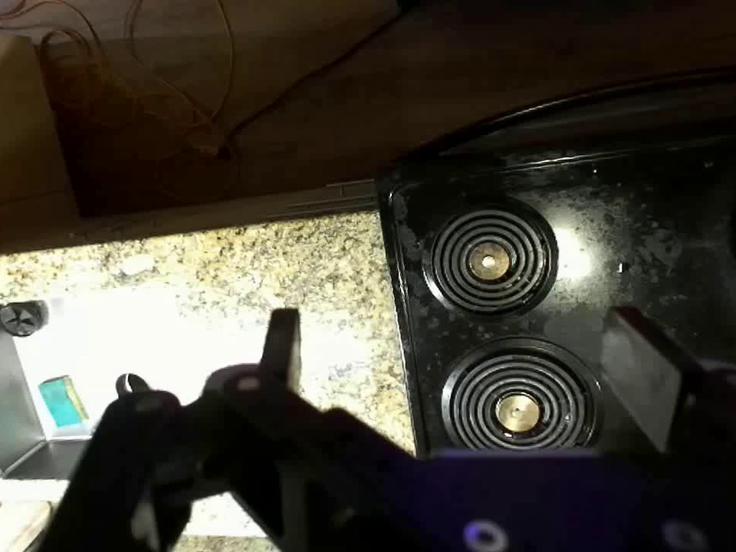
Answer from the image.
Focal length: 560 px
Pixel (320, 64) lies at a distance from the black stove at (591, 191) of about 1.07 m.
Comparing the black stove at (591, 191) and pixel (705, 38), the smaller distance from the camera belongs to the black stove at (591, 191).
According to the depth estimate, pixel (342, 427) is 0.09 m from the camera.
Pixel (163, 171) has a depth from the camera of 1.78 m.
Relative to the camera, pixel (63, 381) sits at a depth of 1.22 m.
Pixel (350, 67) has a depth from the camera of 1.59 m.
